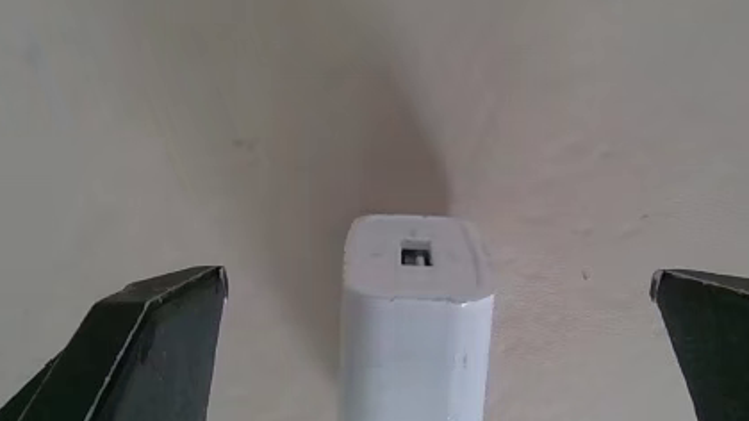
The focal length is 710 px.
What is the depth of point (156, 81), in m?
0.134
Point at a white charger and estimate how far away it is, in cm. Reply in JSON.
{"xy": [416, 272], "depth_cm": 11.3}
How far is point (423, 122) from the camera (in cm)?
13.7
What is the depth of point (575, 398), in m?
0.147
